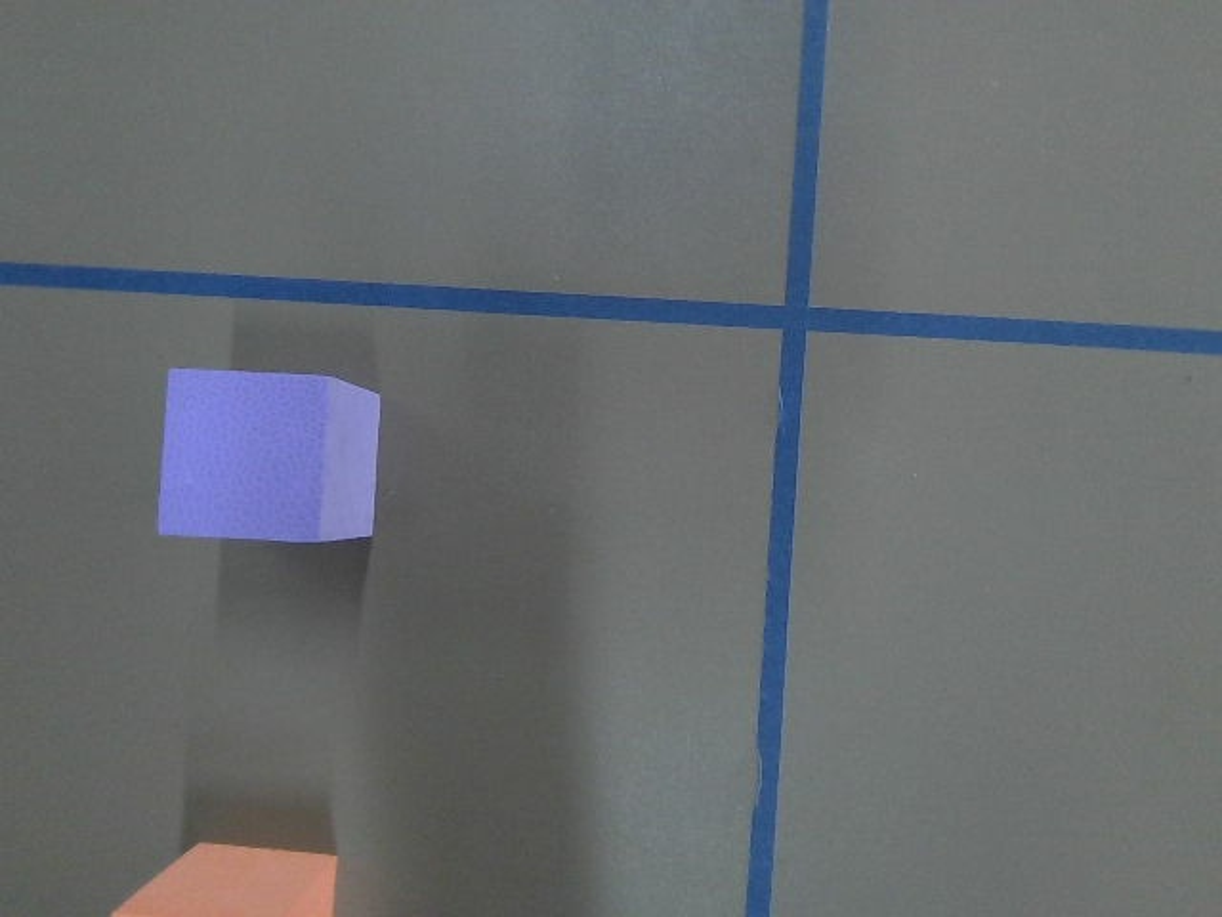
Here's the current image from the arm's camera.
Input: How much is the width of the purple block?
Output: 0.080 m.
Input: What depth would a depth sensor at the camera report for the purple block?
Output: 0.318 m.
